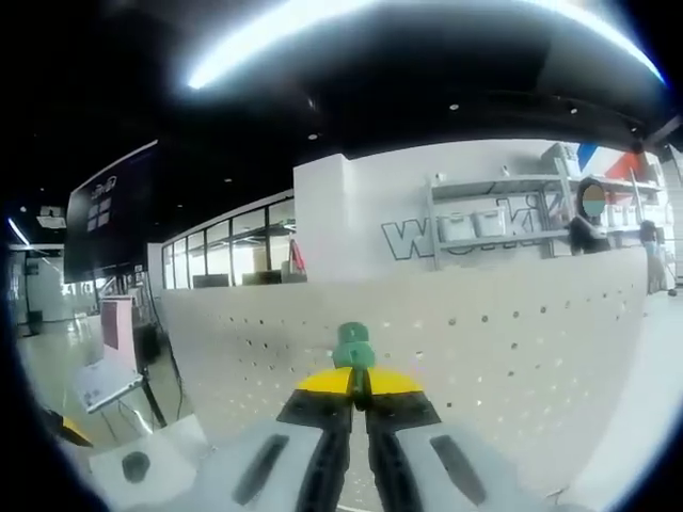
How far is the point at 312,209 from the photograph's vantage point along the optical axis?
9.207 ft

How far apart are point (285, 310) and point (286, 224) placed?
3915mm

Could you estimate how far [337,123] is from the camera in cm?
226.6

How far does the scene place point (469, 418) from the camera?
0.474 ft

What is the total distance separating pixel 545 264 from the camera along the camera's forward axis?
0.128 meters

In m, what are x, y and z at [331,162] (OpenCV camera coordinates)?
(-0.318, -1.297, 2.745)

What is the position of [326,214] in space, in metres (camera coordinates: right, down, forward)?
(-0.366, -0.580, 2.738)

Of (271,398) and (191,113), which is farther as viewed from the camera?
(191,113)

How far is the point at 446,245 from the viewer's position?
1.889 metres

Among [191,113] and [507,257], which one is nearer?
[191,113]

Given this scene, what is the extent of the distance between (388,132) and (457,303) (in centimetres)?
285.6

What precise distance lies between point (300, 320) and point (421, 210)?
262.4 centimetres

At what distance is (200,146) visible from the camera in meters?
2.083

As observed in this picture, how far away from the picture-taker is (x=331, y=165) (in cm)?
274.3

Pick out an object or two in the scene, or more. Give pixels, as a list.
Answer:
- green hook (352,347)

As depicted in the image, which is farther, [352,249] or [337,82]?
[352,249]

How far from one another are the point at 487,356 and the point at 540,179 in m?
2.432

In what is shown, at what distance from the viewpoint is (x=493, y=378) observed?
14.0 centimetres
